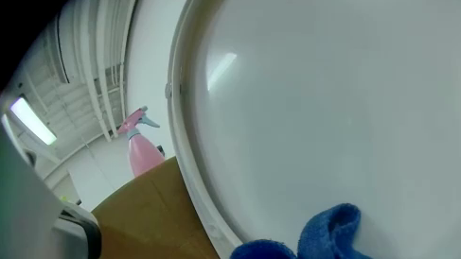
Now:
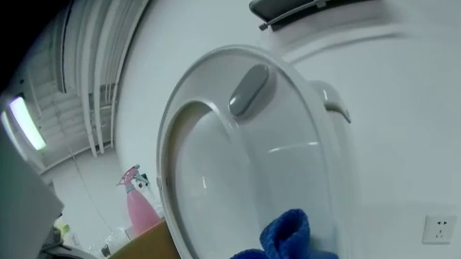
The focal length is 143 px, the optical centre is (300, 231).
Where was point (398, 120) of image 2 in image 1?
out of view
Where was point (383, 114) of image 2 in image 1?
out of view
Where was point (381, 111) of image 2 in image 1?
out of view
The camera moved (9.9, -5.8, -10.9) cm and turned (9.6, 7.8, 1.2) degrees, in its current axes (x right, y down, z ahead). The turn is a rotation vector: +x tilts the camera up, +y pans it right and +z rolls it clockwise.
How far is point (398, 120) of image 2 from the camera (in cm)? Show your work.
Match in image 1: out of view, so can't triangulate
Depth by eye ≈ 22.3 cm
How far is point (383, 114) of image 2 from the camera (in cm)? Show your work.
Match in image 1: out of view, so can't triangulate
Depth by eye ≈ 23.0 cm
